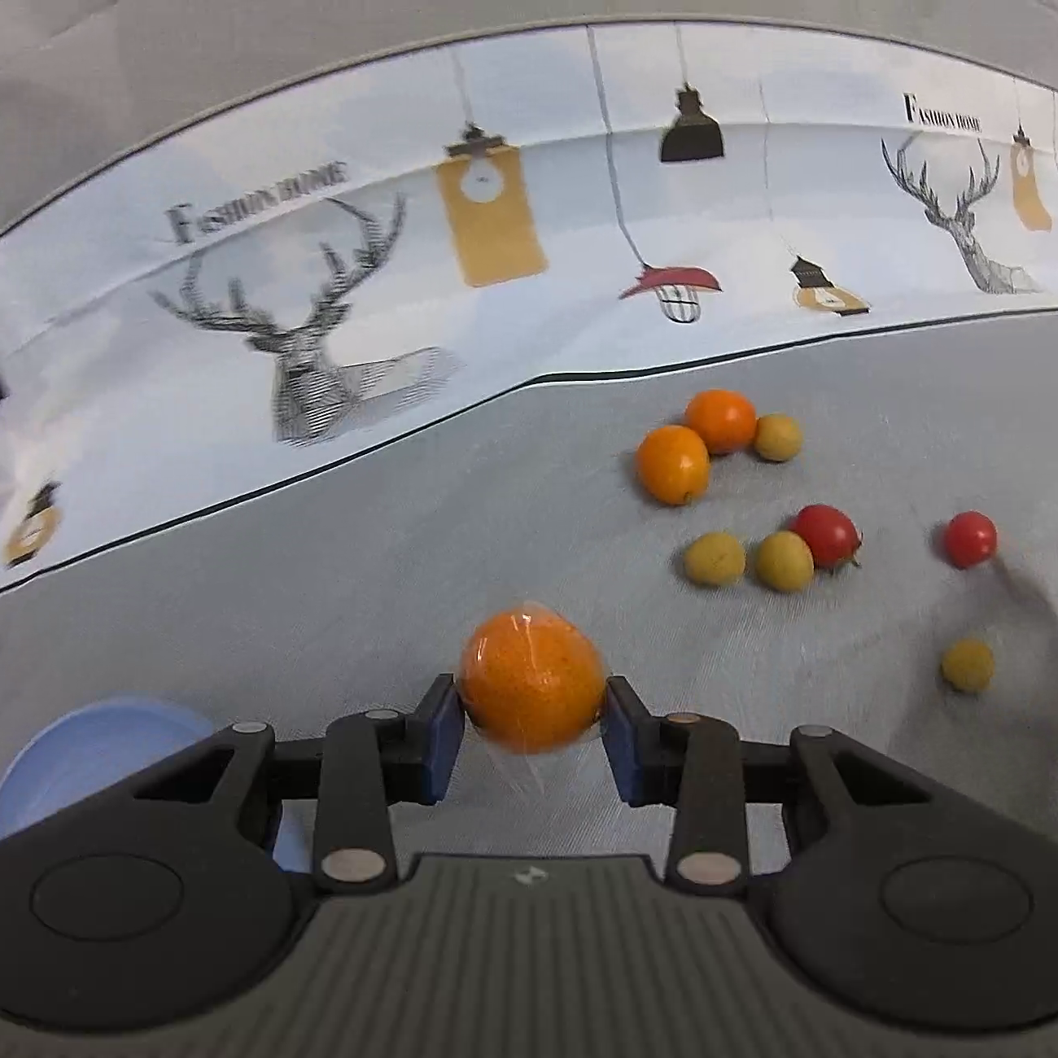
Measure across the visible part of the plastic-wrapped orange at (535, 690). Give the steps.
True size ≈ 3.5 cm
Opposite edges: (509, 610), (554, 747)
Apparent size = sqrt((554 - 509)^2 + (747 - 610)^2) = 144 px
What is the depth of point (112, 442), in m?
0.366
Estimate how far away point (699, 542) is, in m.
0.272
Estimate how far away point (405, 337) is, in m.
0.387
